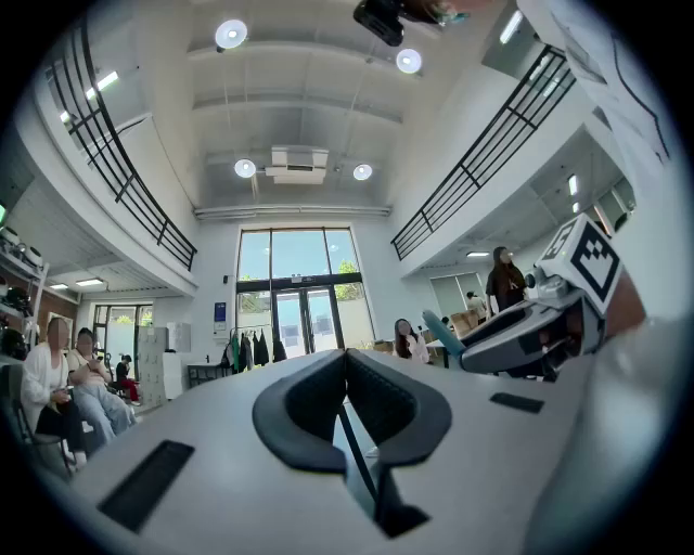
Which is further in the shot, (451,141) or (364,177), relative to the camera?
(364,177)

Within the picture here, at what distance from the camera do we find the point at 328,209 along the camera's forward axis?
4.725 m

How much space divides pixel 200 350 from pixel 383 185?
7.093 metres

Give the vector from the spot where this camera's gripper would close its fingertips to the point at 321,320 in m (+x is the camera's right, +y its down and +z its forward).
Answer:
(-0.598, 1.125, 3.887)

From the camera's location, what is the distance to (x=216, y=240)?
12.407 feet

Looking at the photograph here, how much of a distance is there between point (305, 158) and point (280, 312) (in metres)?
3.761

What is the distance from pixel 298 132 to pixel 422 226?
4.046 m

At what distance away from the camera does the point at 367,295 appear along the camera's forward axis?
4.325 m

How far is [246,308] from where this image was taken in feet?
12.068

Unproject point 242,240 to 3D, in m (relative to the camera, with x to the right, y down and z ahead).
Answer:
(-3.027, -0.993, 4.316)

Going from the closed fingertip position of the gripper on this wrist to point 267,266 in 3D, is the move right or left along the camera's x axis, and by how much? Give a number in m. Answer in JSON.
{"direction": "left", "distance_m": 2.134}

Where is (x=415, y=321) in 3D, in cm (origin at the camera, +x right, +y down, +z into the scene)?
(202.0, 136.4, 433.7)

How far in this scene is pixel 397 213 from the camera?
4.827 meters

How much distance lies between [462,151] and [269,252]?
531.8cm

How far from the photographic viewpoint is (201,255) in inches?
137.70

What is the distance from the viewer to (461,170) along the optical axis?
8.663 feet

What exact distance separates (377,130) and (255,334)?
19.972ft

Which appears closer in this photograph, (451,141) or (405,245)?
(451,141)

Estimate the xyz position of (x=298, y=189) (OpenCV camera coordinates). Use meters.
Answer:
(-1.511, -2.776, 4.899)

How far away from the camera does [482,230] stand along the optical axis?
3.121 meters

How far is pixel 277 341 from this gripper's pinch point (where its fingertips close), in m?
3.826

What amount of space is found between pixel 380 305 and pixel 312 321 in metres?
1.811

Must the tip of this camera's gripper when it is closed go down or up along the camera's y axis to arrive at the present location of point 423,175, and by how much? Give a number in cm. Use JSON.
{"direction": "up", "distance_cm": 259.5}

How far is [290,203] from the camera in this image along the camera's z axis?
466.4 centimetres
